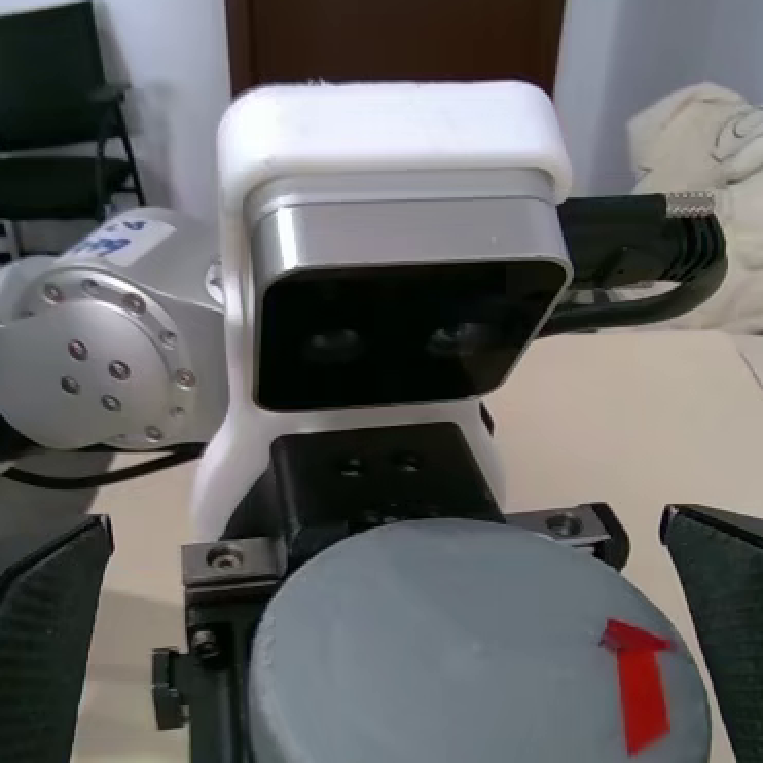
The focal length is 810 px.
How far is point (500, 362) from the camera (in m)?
0.125
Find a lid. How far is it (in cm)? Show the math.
Pixel: (476, 696)
Opposite edges: (249, 739), (710, 739)
Size in the image = 710 - 249 = 461 px
Physical size ≈ 4.4 cm
Depth = focal length * physical size / size in the image = 810 * 4.4 / 461 = 7.7 cm
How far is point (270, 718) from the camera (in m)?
0.074
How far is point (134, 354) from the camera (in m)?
0.205
